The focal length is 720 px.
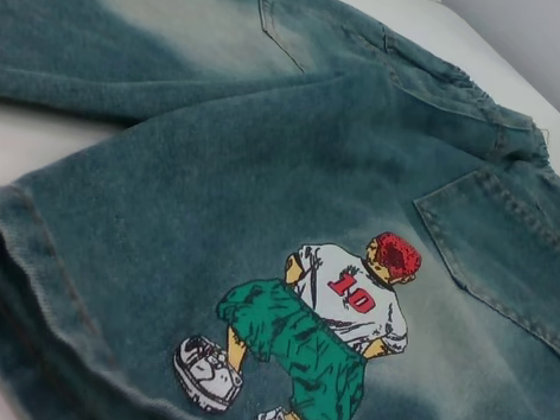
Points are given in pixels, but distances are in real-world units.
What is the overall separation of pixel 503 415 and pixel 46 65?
0.240 m

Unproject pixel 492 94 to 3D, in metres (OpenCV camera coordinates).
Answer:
(0.217, -0.118, 0.743)

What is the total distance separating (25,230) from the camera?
21.4 cm

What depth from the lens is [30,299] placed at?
0.668 ft

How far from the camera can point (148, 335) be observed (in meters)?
0.224

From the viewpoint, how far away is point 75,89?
267 mm

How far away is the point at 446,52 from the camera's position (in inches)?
29.73

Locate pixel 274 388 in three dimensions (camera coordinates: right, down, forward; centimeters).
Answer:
(-0.2, 5.9, 24.1)

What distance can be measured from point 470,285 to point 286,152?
122 millimetres

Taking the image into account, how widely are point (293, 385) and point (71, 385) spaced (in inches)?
3.20

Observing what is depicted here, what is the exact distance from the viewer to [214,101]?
0.310 m

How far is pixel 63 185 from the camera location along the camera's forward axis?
9.44 inches

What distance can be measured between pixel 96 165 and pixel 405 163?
0.221m

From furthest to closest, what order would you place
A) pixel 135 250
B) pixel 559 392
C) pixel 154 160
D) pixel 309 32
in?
pixel 309 32 → pixel 559 392 → pixel 154 160 → pixel 135 250

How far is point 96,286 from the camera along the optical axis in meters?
0.222

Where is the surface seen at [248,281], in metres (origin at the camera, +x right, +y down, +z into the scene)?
(-0.012, 0.027, 0.274)

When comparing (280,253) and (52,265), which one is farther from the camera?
(280,253)

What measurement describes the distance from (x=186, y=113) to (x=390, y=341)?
12.6 cm

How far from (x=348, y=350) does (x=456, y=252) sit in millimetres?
139

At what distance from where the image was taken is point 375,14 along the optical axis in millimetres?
693

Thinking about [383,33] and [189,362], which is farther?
[383,33]

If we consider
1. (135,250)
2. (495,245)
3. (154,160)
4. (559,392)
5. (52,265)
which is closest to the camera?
(52,265)

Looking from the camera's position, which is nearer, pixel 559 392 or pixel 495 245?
pixel 559 392
